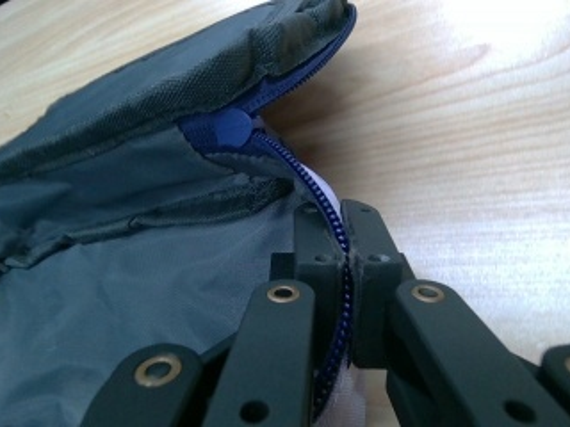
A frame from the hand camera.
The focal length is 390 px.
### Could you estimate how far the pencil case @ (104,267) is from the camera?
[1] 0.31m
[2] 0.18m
[2] 0.18m

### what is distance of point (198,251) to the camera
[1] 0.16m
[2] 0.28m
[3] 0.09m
[1] 0.16m

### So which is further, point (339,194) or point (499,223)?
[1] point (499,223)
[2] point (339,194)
[2] point (339,194)

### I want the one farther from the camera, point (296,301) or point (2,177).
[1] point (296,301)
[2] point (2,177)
[2] point (2,177)

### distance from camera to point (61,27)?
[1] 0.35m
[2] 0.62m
[1] 0.35m

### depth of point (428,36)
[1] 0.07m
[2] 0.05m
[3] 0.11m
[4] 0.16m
[4] 0.16m

